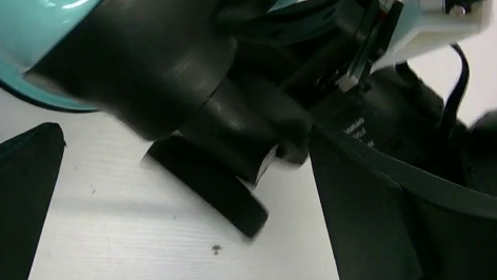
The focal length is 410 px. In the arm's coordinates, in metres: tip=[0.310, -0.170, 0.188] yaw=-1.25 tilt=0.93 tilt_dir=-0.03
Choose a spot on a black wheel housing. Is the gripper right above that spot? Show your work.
Black wheel housing: at (178, 18)
Where the gripper would land: (179, 129)
Offset right in the image ≈ -0.017 m
Offset up in the image ≈ 0.034 m
Image right, in the arm's axes = (cos(yaw), sin(yaw)) = (cos(-1.25), sin(-1.25)) = (0.315, -0.949)
Image up, in the arm's axes = (-sin(yaw), cos(yaw)) = (0.949, 0.315)
Move = offset right × image right + offset up × image up = -0.017 × (0.315, -0.949) + 0.034 × (0.949, 0.315) = (0.027, 0.027) m
Goal = tip + move = (0.310, -0.170) + (0.027, 0.027) = (0.337, -0.143) m
Length of the move = √(0.027² + 0.027²) = 0.038 m
Lined up (within 0.02 m)? 0.038 ≥ 0.02, so no
